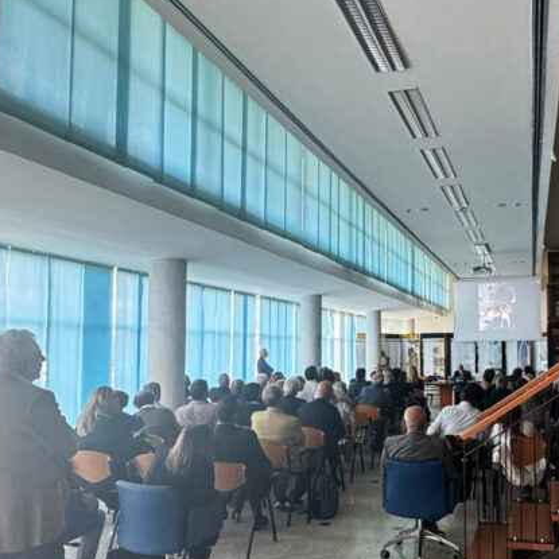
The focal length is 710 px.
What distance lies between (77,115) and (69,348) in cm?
438

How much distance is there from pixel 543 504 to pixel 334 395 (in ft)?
9.28

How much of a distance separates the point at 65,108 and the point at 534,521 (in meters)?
4.00

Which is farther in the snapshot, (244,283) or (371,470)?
(244,283)

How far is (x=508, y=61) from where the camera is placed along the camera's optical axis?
15.2ft

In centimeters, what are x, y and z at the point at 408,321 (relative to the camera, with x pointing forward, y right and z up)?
(2903, 530, -170)

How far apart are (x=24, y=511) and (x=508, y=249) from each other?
12.6 m

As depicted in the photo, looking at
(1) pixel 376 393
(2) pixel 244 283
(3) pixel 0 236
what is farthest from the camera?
(2) pixel 244 283

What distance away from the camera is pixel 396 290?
16383 mm

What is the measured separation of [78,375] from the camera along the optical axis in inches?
347

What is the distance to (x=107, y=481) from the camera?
4.64m

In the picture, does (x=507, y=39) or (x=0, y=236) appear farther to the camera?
(x=0, y=236)

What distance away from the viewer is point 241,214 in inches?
310

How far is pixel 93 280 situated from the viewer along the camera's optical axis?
9.22 metres

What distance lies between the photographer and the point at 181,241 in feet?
24.5

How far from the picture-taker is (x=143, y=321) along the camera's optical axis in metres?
10.3

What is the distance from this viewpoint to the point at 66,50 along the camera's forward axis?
4878mm

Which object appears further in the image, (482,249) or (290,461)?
(482,249)

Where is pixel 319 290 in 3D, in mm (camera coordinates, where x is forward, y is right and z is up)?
(13710, 782, -204)

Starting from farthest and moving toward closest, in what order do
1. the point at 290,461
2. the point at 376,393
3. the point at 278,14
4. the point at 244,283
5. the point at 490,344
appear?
the point at 490,344 > the point at 244,283 > the point at 376,393 > the point at 290,461 > the point at 278,14

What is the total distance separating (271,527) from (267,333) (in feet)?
33.5

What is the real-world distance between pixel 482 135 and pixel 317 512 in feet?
11.8

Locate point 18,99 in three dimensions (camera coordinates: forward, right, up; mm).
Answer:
(4353, -1592, 1102)
